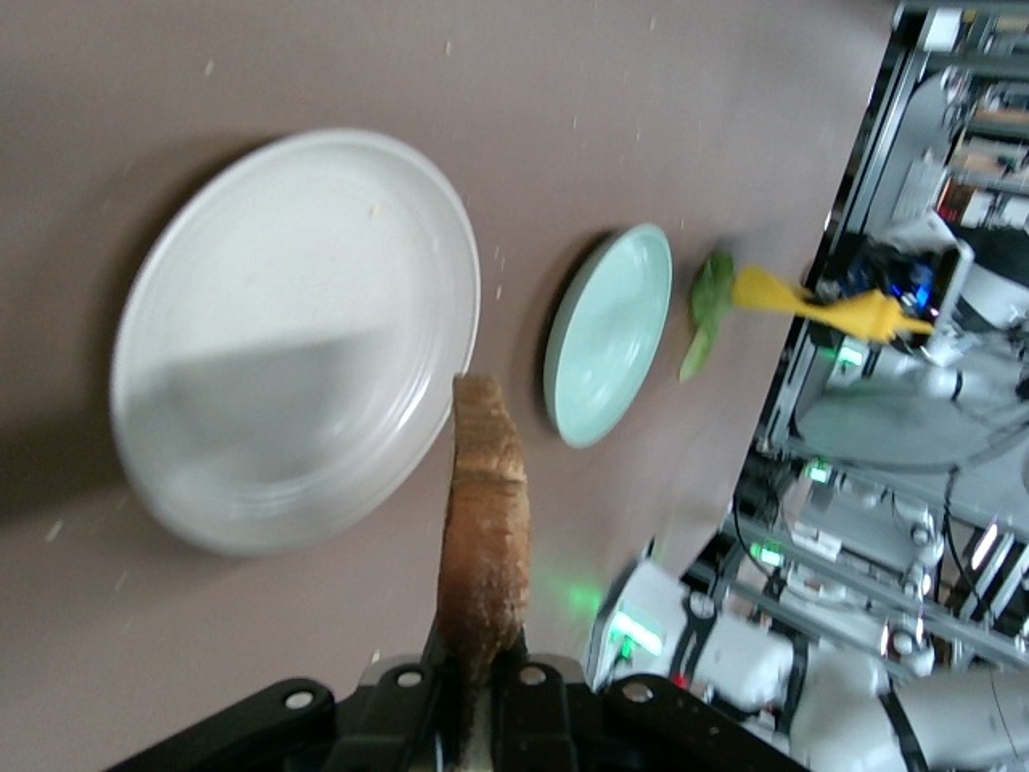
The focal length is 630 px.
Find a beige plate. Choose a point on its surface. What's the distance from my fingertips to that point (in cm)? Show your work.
Where the fingertips would meet: at (480, 628), depth ~ 16.4 cm
Beige plate: at (275, 356), depth ~ 28.1 cm
Forward = object depth - fingertip depth = 28.1 - 16.4 = 11.7 cm
Right of the fingertips ~ -10.0 cm
Down from the fingertips ~ -7.9 cm
Total distance = sqrt(forward**2 + right**2 + down**2) = sqrt(11.7**2 + (-10.0)**2 + (-7.9)**2) = 17.3 cm
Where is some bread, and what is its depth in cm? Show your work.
Location: (484, 539)
Edges: (444, 527), (529, 532)
Size in pixels = sqrt((529 - 444)**2 + (532 - 527)**2) = 85 px
Actual size ~ 1.9 cm
Distance = focal length * actual size / size in pixels = 630 * 1.9 / 85 = 14.1 cm
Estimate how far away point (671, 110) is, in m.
0.536
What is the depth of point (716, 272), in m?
0.775
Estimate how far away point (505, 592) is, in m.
0.130
